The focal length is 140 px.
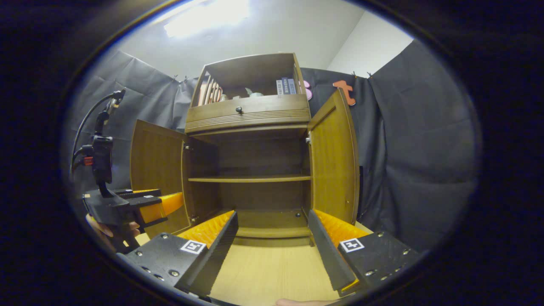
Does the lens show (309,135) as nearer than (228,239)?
No

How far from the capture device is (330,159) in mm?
339

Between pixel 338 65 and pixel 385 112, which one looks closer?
pixel 385 112

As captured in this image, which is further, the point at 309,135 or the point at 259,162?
the point at 259,162

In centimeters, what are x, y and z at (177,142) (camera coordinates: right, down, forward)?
(-40.6, -6.7, 48.0)

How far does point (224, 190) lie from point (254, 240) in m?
0.44

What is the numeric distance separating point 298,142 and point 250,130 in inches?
16.51

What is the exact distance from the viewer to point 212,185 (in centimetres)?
75.9

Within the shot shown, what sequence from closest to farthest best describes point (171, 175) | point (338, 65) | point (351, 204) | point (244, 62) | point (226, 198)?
point (351, 204) → point (171, 175) → point (244, 62) → point (226, 198) → point (338, 65)

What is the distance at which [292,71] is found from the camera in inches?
30.05

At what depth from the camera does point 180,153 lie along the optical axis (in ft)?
1.63

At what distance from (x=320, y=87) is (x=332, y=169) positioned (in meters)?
0.96

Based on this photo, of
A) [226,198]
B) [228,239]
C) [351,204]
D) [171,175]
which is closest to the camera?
[228,239]

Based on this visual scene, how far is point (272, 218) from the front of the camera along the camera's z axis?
0.74m

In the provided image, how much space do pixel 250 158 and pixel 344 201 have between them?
68.0cm

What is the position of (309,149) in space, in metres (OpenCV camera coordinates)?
(0.146, -0.031, 0.526)

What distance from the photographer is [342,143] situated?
0.868 ft

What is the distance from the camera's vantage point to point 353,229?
86 millimetres

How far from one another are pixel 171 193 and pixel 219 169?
0.43 meters

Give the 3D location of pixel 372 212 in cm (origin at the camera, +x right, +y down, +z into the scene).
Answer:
(85.6, 54.3, 84.2)

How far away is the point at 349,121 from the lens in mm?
228

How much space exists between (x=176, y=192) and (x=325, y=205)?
1.853 feet

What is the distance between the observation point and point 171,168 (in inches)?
17.07
